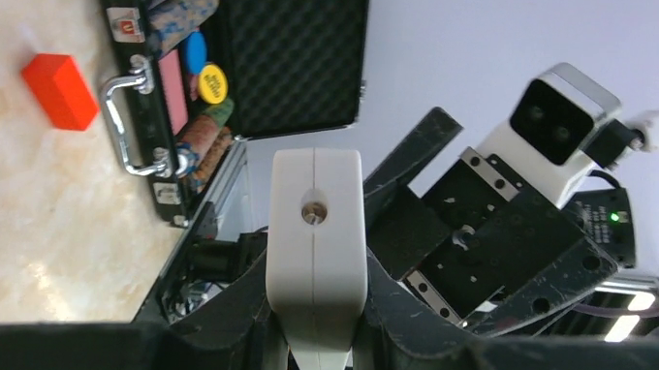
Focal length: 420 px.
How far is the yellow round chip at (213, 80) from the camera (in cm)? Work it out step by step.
Physical size ≈ 5.2 cm
Endpoints: (213, 64), (213, 104)
Size in the image = 104 - 64 = 40 px
Distance from the camera = focal length × physical size / size in the image = 420 × 5.2 / 40 = 54.6 cm
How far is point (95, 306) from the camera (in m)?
0.392
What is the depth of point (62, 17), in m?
0.313
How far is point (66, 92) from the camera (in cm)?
28.9
